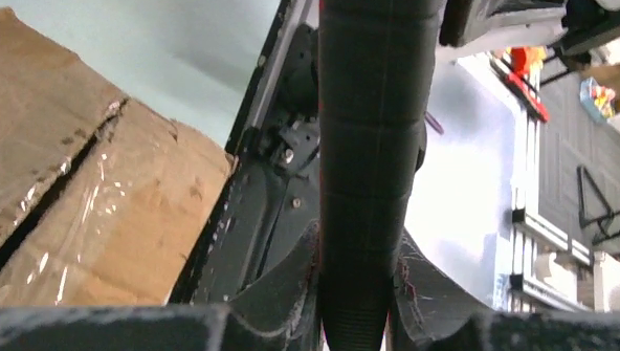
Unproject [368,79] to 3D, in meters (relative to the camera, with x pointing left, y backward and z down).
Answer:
(-0.010, -0.073, -0.016)

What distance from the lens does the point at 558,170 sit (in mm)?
2601

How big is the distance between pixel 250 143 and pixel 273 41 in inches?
5.73

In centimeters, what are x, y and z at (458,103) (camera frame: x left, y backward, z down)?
(-26.2, -76.9, -12.8)

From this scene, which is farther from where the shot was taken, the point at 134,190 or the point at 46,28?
the point at 46,28

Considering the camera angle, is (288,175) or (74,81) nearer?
(74,81)

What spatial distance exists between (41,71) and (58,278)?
0.09m

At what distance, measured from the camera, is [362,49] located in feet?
0.23

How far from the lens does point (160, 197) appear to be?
231mm

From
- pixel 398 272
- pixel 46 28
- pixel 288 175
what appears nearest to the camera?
pixel 398 272

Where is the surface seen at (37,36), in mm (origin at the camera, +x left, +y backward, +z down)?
(123, -219, -63)

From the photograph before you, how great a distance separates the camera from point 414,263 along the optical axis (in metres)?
0.10

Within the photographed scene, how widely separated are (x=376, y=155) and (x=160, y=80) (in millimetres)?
437

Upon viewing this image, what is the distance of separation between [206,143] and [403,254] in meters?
0.17

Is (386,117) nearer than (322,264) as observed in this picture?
Yes

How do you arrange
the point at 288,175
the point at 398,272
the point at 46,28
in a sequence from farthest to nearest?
the point at 288,175
the point at 46,28
the point at 398,272

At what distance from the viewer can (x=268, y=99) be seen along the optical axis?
1.761 ft

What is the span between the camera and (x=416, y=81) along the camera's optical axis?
0.238ft

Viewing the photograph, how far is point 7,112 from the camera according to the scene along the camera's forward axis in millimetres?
202

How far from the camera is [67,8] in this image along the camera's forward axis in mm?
440

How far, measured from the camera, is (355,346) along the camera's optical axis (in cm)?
10.9

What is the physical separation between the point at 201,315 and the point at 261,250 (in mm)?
459

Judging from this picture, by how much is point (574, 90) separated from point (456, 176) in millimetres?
2896
